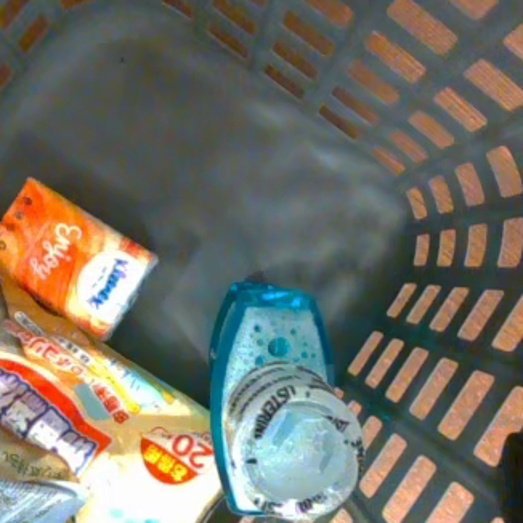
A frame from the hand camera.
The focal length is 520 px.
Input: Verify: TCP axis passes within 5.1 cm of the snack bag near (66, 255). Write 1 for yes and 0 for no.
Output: 0
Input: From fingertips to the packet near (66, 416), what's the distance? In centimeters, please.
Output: It's 17.4 cm.
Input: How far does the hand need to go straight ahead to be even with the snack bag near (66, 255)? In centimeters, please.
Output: 16.6 cm ahead.
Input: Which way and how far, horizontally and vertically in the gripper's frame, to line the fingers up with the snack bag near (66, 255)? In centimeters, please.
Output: Shift 8.7 cm to the left and 3.0 cm down.
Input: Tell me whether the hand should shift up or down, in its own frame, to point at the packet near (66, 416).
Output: For pointing at the packet near (66, 416), the required vertical shift in gripper coordinates is down.
